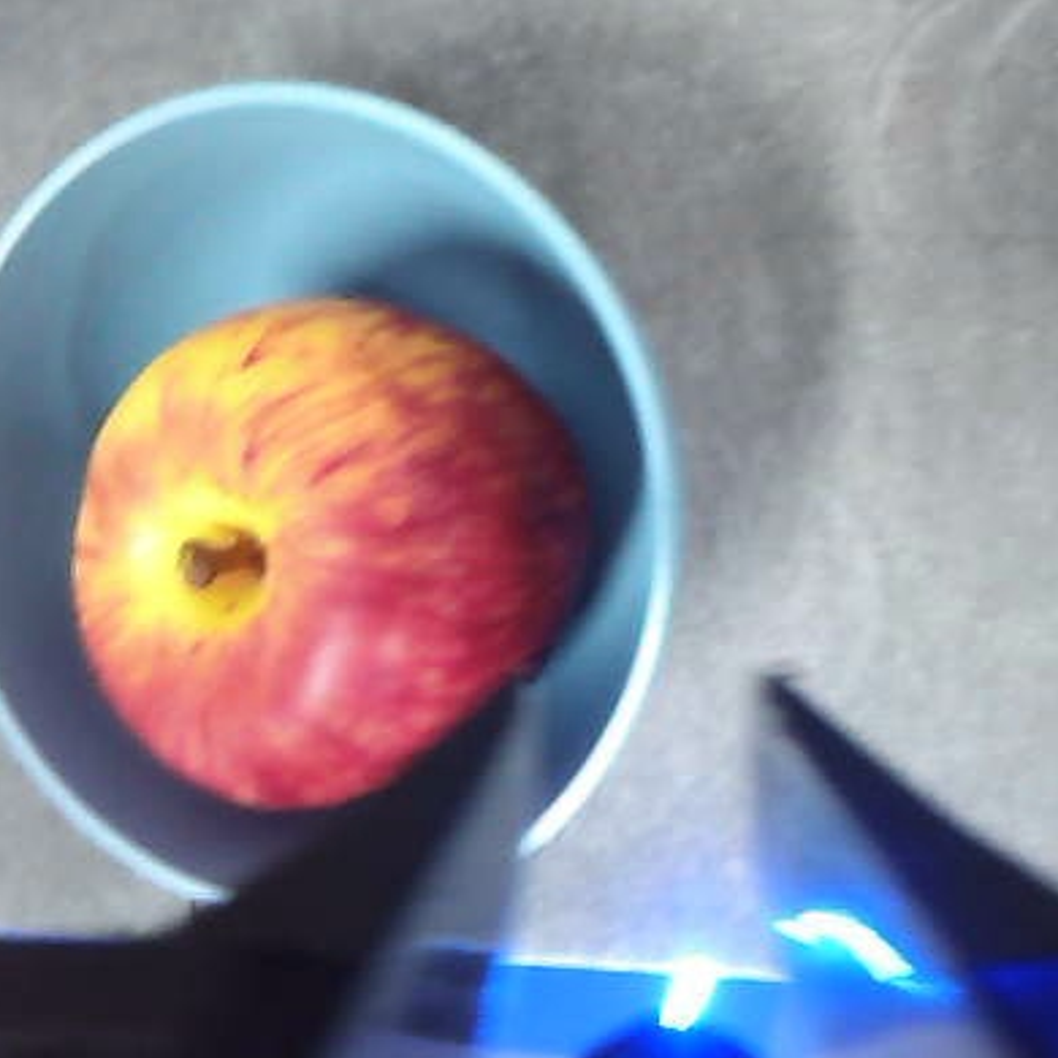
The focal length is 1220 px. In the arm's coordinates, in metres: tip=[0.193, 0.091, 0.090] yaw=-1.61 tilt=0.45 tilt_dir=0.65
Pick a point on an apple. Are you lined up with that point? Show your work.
Apple: pixel (316, 543)
Spot straight below the gripper: (786, 603)
Offset right in the picture ≈ -0.051 m
Offset up in the picture ≈ 0.014 m
Picture right, in the arm's axes = (cos(yaw), sin(yaw)) = (cos(-1.61), sin(-1.61)) = (-0.039, -0.999)
Picture up, in the arm's axes = (-sin(yaw), cos(yaw)) = (0.999, -0.039)
Move = offset right * picture right + offset up * picture up = -0.051 * (-0.039, -0.999) + 0.014 * (0.999, -0.039) = (0.016, 0.050) m
Target = tip + move = (0.193, 0.091) + (0.016, 0.050) = (0.209, 0.141) m
Length of the move = sqrt(0.016^2 + 0.050^2) = 0.052 m
Lined up (within 0.02 m)? 0.052 >= 0.02, so no
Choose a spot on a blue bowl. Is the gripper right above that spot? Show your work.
Blue bowl: pixel (33, 307)
Spot straight below the gripper: (786, 603)
Offset right in the picture ≈ -0.111 m
Offset up in the picture ≈ 0.048 m
Picture right, in the arm's axes = (cos(yaw), sin(yaw)) = (cos(-1.61), sin(-1.61)) = (-0.039, -0.999)
Picture up, in the arm's axes = (-sin(yaw), cos(yaw)) = (0.999, -0.039)
Move = offset right * picture right + offset up * picture up = -0.111 * (-0.039, -0.999) + 0.048 * (0.999, -0.039) = (0.052, 0.109) m
Target = tip + move = (0.193, 0.091) + (0.052, 0.109) = (0.245, 0.200) m
Length of the move = sqrt(0.052^2 + 0.109^2) = 0.121 m
Lined up (within 0.02 m)? 0.121 >= 0.02, so no
